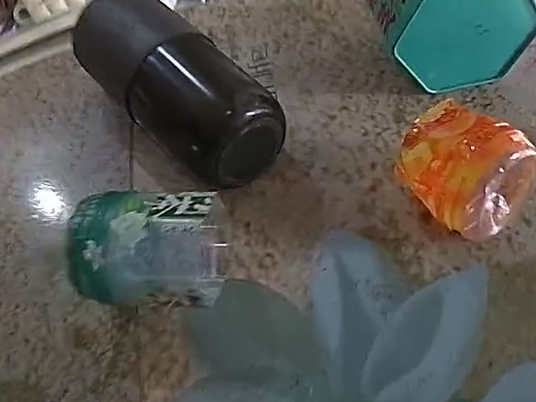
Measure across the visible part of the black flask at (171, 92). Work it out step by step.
Physical size ≈ 6.7 cm
Edges: (141, 128), (213, 44)
Size in the image = √((213 − 141)² + (128 − 44)²) = 111 px
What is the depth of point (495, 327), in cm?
27.6
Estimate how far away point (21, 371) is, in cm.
29.4
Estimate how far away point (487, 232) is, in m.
0.283
